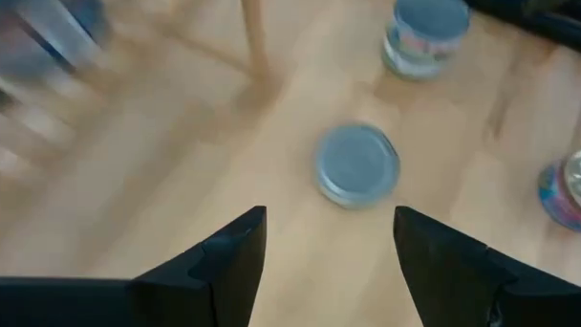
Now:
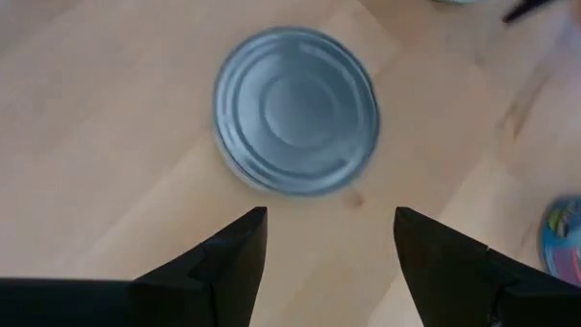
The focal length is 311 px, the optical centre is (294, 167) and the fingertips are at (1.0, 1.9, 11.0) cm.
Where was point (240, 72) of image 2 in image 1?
[324, 154]
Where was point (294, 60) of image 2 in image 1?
[348, 139]
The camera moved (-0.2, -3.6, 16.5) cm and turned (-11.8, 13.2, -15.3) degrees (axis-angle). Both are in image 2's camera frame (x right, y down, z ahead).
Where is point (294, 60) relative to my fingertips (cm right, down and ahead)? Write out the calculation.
Match in image 1: (348, 139)
Lens distortion: small
With the camera's turn undone = (348, 139) rotated by (11.8, -13.2, 15.3) degrees = (291, 80)
Disparity in y = 80 - 60 = 20 px
Pixels from centre = 80 - 167 = -87 px
Depth = (focal length * move down - pixels from centre * move ahead) / disparity = (311 * (-3.6) - (-87) * 16.5) / 20 = (-1119.6 - (-1435.5)) / 20 = 315.9 / 20 = 15.8 cm
Right of the camera = (x - centre x) * depth / focal length = (294 - 294) * 15.8 / 311 = 0.0 cm
Down from the camera = (y - centre y) * depth / focal length = (60 - 167) * 15.8 / 311 = -5.4 cm
Offset = (right, down, depth) - fingertips = (0.0, -5.4, 15.8) - (1.0, 1.9, 11.0) = (-1.0, -7.3, 4.8) cm
Would the fingertips close on that exact spot? no
